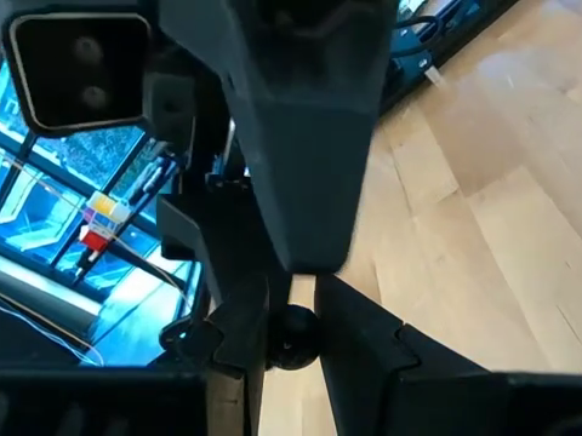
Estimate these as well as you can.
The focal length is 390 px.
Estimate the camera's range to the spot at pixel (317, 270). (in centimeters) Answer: 8.3 centimeters
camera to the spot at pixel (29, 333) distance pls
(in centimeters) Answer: 354.6 centimeters
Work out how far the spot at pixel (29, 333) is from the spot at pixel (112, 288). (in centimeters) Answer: 94.5 centimeters
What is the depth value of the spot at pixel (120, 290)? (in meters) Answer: 4.228 meters
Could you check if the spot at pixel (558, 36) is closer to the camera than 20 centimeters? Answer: No
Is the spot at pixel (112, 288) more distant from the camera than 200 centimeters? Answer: Yes
